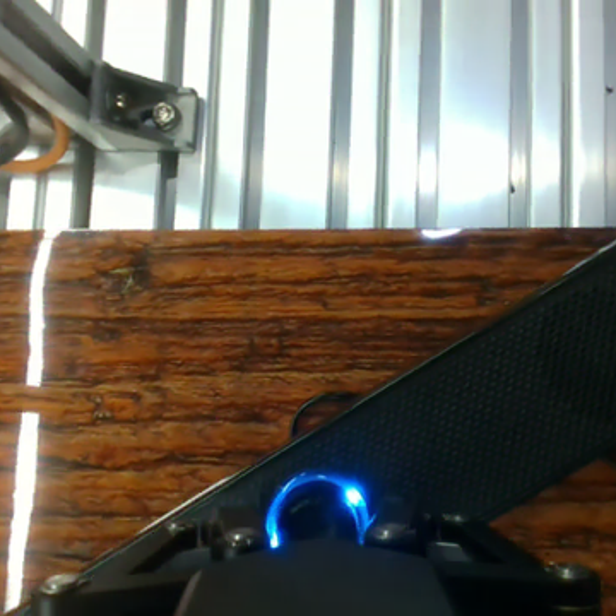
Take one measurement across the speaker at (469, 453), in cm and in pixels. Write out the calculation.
True size ≈ 5.6 cm
Endpoints: (417, 369), (504, 510)
Apparent size = √((504 − 417)² + (510 − 369)²) = 166 px
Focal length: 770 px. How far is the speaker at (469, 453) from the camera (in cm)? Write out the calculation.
Depth = focal length × true size ÷ apparent size = 770 × 5.6 ÷ 166 = 26.0 cm
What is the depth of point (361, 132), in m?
0.35
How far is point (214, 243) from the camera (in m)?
0.35
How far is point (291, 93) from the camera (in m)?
0.36
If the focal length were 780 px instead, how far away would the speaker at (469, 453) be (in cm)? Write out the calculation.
Depth = focal length × true size ÷ apparent size = 780 × 5.6 ÷ 166 = 26.3 cm
